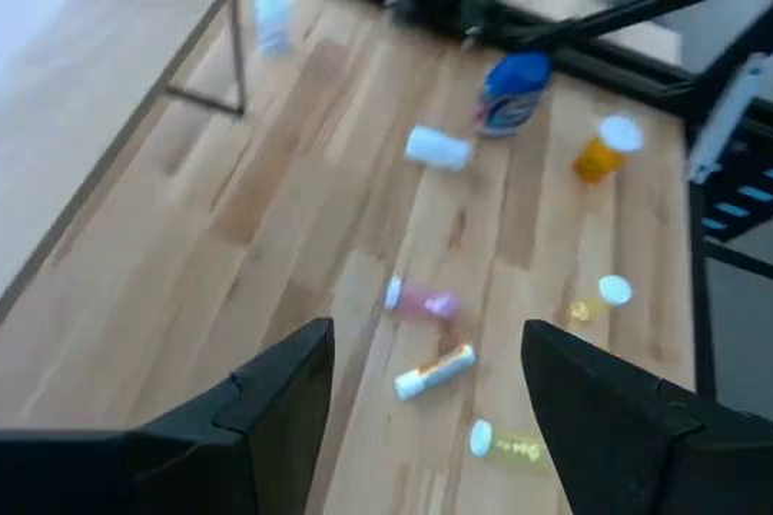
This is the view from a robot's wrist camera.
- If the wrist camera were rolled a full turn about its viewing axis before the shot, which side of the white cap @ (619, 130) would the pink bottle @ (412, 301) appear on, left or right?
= left
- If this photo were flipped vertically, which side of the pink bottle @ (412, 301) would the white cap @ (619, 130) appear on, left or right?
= right
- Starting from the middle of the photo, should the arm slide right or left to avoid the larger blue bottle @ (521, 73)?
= left
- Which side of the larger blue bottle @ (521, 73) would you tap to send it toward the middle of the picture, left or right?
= right
